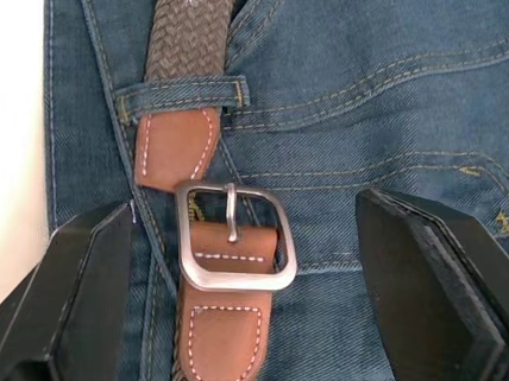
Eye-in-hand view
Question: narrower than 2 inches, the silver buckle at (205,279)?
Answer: yes

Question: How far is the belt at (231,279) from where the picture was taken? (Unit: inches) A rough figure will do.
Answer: approximately 5 inches

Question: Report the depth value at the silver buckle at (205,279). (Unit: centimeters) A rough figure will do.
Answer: approximately 13 centimeters

